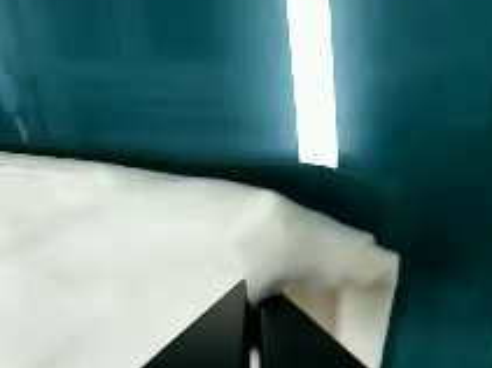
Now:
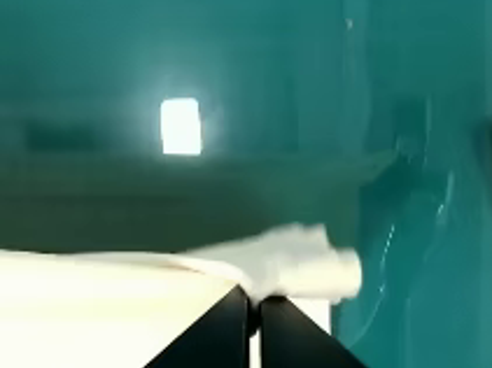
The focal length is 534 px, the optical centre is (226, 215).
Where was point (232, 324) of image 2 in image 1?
on the gripper
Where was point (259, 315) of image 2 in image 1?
on the gripper
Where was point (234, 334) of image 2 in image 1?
on the gripper
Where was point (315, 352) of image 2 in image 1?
on the gripper
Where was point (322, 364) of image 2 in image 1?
on the gripper
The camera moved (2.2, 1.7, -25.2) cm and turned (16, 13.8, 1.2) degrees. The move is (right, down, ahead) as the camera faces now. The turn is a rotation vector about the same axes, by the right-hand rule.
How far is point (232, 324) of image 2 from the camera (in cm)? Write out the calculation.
Same point in image 1: it moves with the camera, so can't triangulate
Estimated depth ≈ 13.1 cm
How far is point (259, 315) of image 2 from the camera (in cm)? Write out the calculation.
Same point in image 1: it moves with the camera, so can't triangulate
Estimated depth ≈ 14.4 cm
